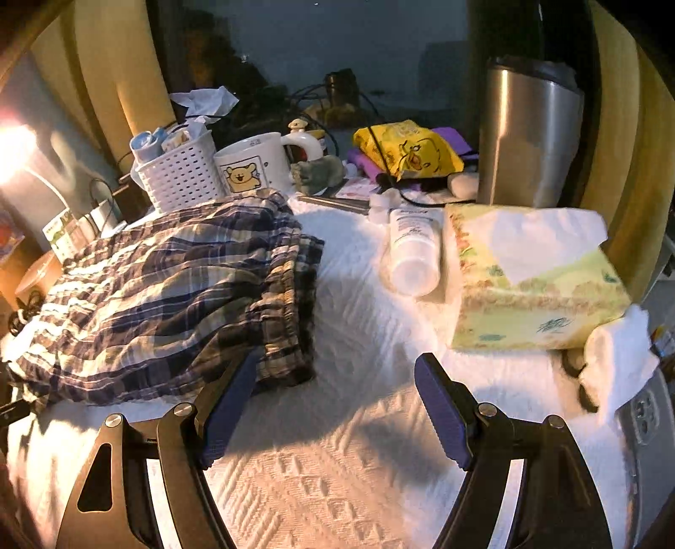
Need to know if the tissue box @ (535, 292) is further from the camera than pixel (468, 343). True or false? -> false
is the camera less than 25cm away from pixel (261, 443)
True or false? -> true
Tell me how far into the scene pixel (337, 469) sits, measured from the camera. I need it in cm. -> The depth is 10.2cm.
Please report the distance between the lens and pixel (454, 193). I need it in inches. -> Somewhere near 9.8in.
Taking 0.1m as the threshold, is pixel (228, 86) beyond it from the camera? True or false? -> true
